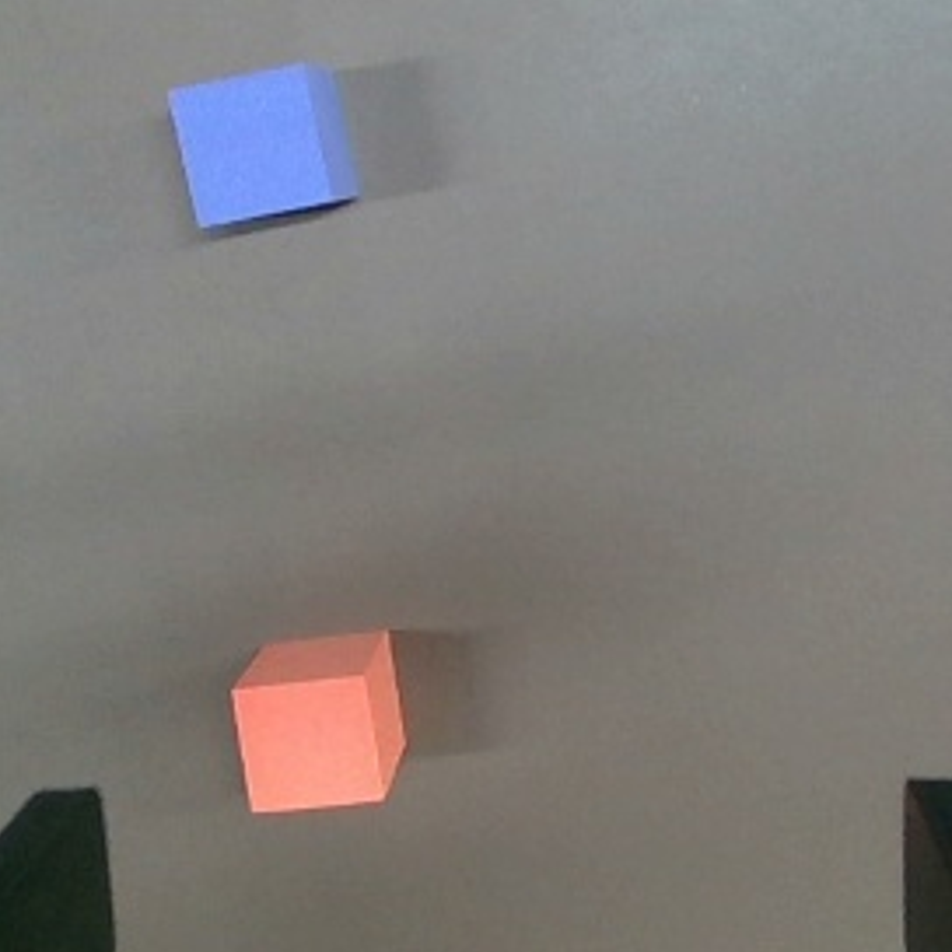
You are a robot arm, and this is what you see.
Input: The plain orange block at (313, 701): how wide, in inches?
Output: I'd say 2.9 inches.
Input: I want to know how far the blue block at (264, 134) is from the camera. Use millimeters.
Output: About 576 millimeters from the camera.
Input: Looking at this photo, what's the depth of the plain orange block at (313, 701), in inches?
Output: Roughly 24.0 inches.
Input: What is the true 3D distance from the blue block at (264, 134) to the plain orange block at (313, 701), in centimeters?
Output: 25.3 centimeters
